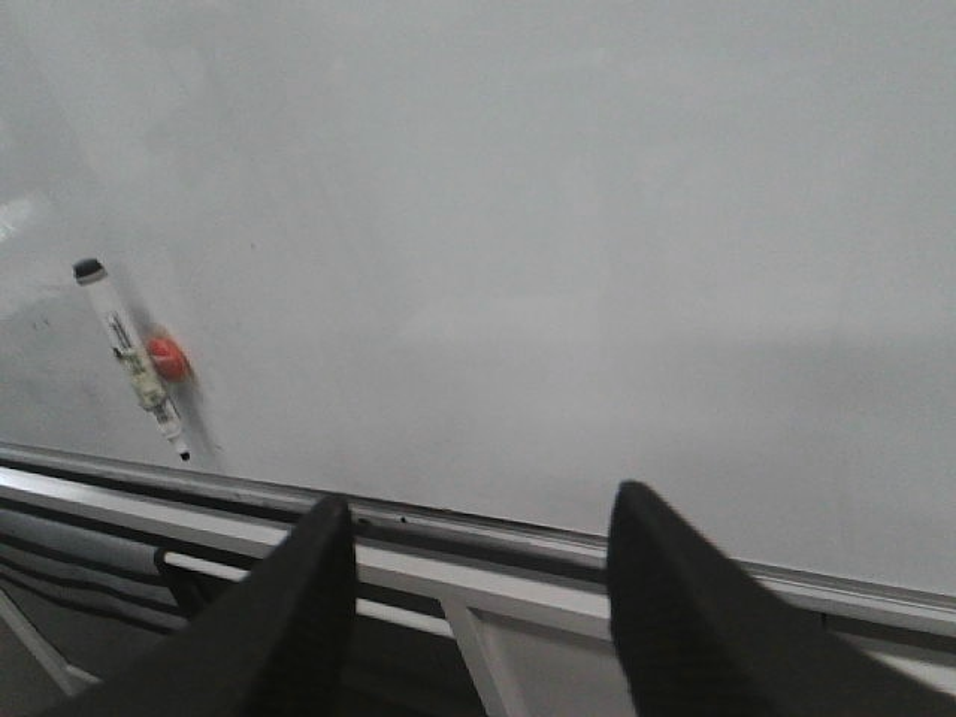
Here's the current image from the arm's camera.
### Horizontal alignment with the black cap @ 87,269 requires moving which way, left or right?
Left

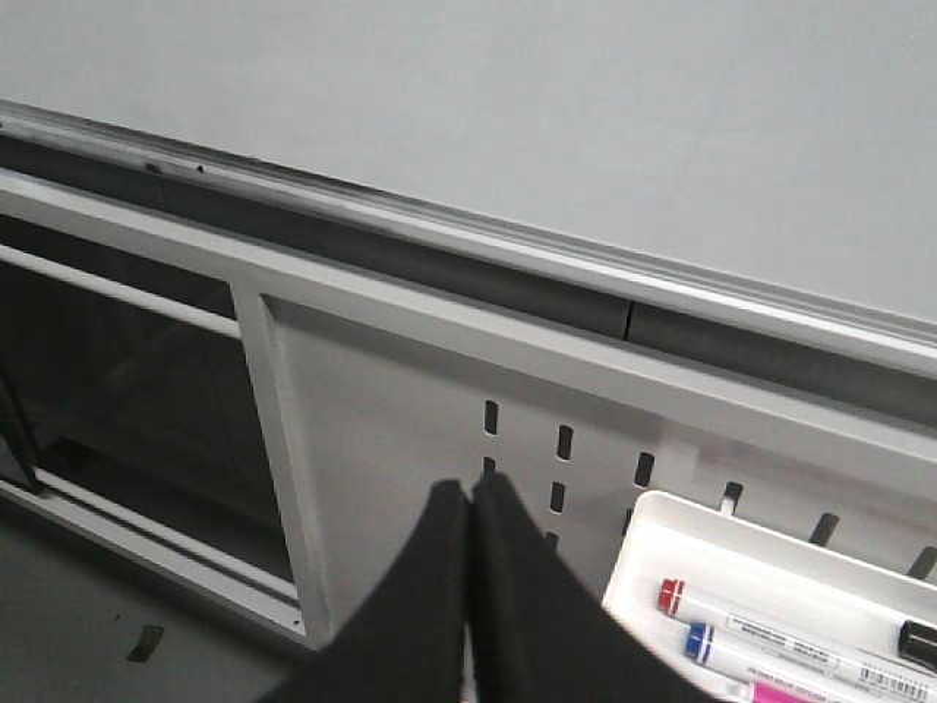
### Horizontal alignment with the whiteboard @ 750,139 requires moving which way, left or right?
Right

